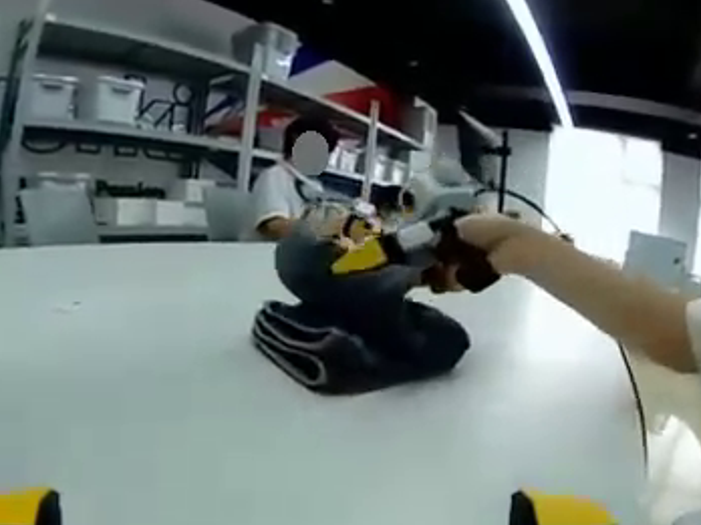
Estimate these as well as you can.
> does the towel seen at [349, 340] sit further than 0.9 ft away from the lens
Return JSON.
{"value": true}
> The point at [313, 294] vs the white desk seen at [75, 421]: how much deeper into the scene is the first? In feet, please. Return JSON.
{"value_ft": 0.6}
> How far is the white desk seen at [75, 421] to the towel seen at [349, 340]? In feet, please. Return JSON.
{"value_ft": 0.7}
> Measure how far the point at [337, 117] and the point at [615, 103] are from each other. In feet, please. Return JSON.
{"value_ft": 13.4}
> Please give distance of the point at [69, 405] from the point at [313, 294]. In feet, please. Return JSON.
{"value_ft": 0.8}
